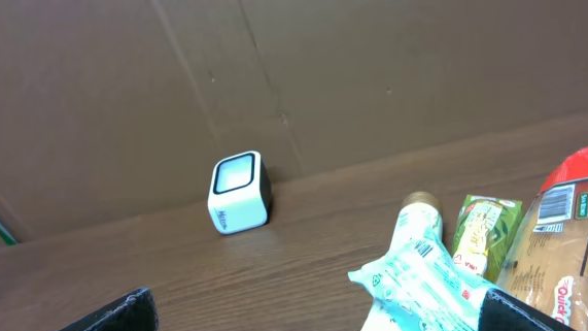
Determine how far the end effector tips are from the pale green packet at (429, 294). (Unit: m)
0.168
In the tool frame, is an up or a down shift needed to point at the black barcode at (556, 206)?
down
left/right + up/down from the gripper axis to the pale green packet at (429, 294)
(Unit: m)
right: 0.080; down: 0.098
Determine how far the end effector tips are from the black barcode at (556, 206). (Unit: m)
0.290
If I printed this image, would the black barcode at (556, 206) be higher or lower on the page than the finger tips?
higher
